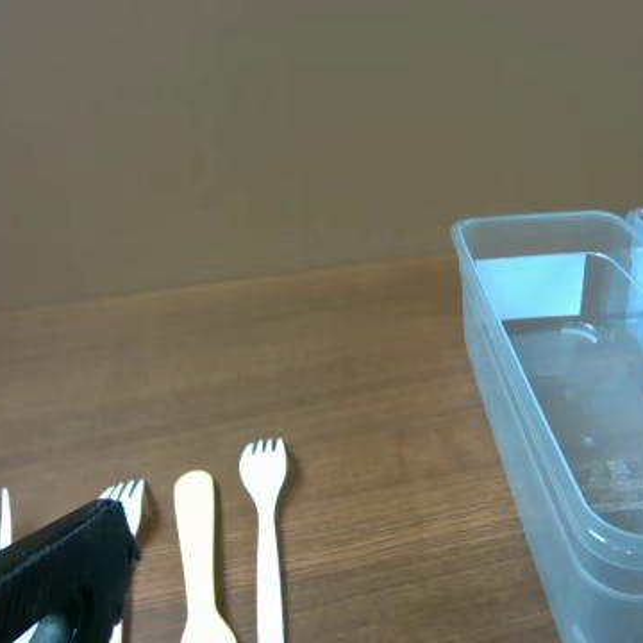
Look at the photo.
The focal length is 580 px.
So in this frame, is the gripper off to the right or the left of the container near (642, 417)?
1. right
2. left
2. left
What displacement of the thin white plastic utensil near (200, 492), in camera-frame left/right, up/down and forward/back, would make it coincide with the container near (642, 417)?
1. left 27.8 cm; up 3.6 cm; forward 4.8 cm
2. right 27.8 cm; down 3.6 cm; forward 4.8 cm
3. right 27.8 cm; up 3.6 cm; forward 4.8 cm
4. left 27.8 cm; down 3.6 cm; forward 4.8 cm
3. right 27.8 cm; up 3.6 cm; forward 4.8 cm
